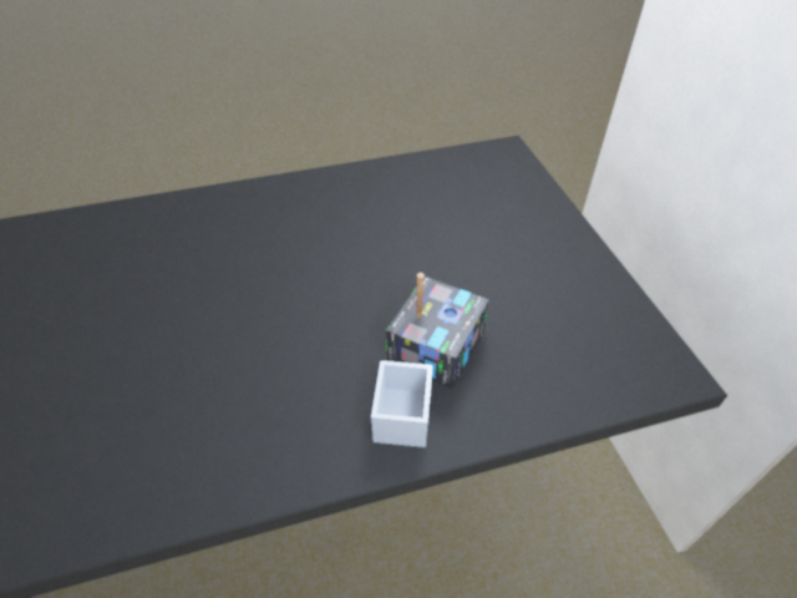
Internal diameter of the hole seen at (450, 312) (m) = 0.016
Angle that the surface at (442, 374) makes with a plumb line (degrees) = 0
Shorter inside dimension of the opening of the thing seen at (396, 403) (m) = 0.050
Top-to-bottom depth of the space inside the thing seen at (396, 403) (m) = 0.048
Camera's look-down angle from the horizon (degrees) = 47
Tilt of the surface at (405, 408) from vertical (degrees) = 90
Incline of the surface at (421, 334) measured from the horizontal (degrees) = 0
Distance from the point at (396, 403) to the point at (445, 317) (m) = 0.116
